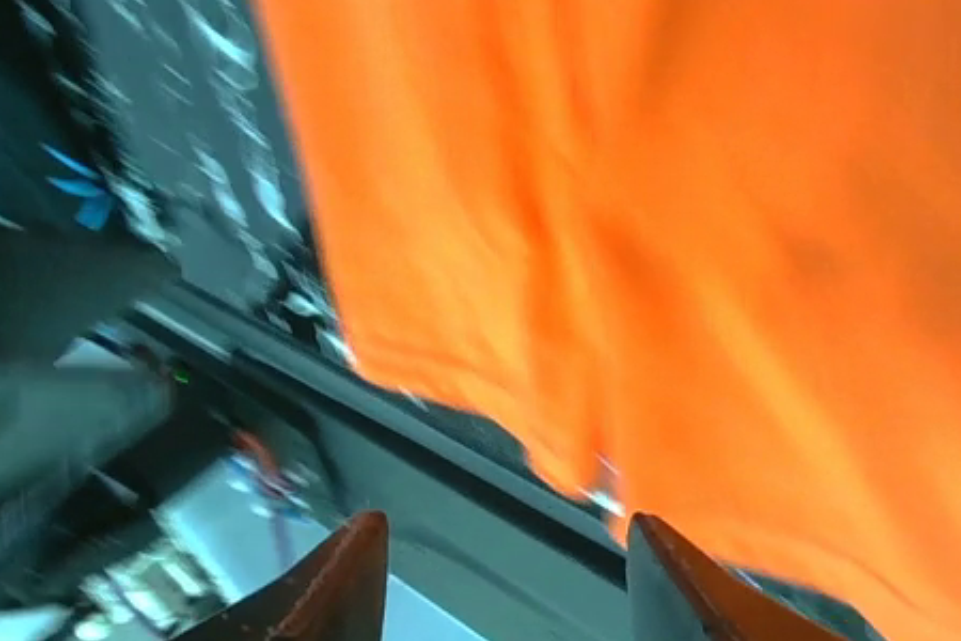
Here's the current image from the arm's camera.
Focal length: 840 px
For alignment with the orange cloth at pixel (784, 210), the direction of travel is right.
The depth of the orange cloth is 151 millimeters.
